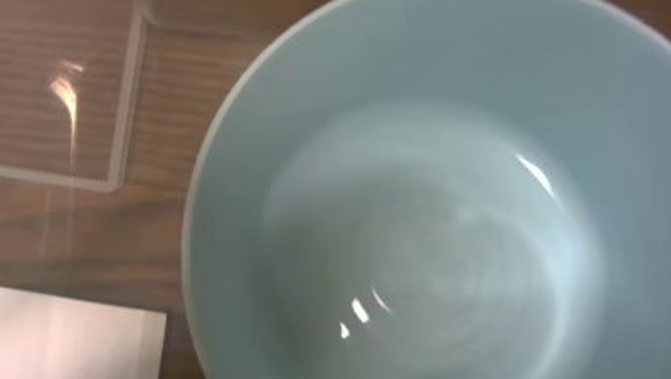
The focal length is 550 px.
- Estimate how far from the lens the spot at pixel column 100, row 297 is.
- About 7.4 inches.
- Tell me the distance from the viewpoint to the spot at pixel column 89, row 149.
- Close to 7.6 inches.
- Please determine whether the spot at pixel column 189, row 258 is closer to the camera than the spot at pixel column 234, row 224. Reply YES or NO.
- YES.
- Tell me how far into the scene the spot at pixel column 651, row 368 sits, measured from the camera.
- Somewhere near 5.6 inches.
